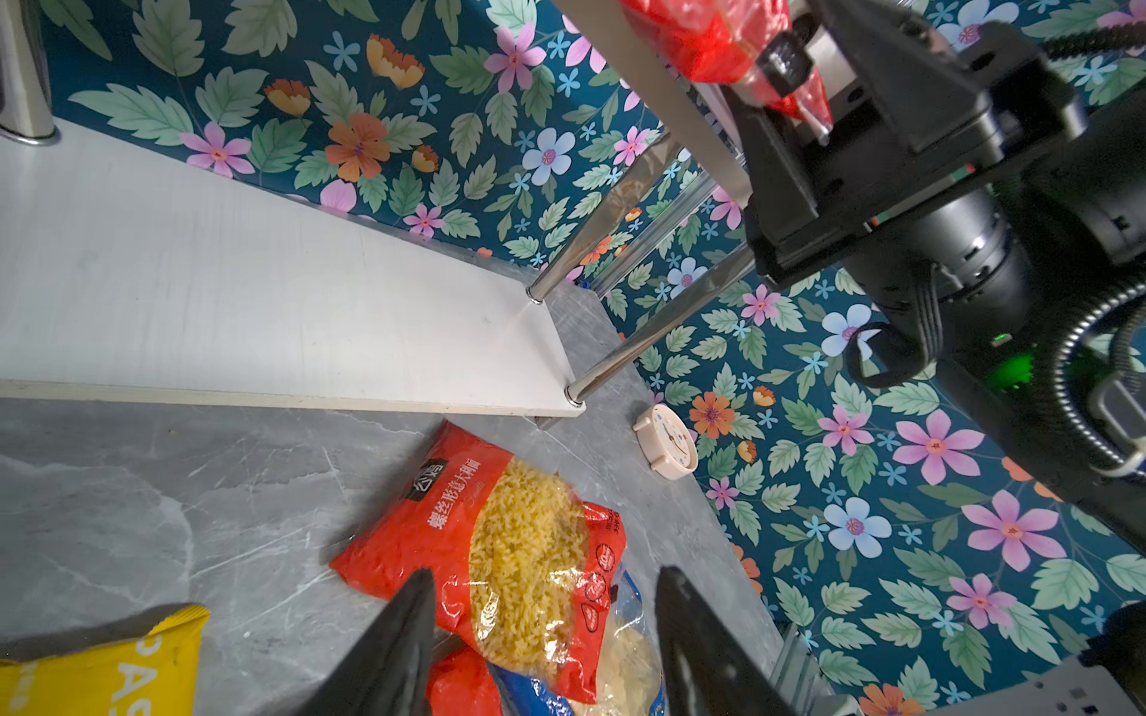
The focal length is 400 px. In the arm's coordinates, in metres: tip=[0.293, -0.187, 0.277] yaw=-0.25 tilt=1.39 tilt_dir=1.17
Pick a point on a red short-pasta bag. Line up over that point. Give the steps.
Red short-pasta bag: at (519, 548)
Where the gripper would land: below the image
Gap right in the image ≈ 0.120 m
Gap up in the image ≈ 0.118 m
Image right, in the arm's axes = (cos(yaw), sin(yaw)) = (cos(-0.25), sin(-0.25)) = (0.969, -0.247)
Image up, in the arm's axes = (-sin(yaw), cos(yaw)) = (0.247, 0.969)
Move = gap right × image right + gap up × image up = 0.120 × (0.969, -0.247) + 0.118 × (0.247, 0.969) = (0.145, 0.085) m
Goal = tip + move = (0.293, -0.187) + (0.145, 0.085) = (0.438, -0.102) m
Length of the move = √(0.145² + 0.085²) = 0.168 m
Lined up to begin with (within 0.02 m)? 0.168 ≥ 0.02, so no
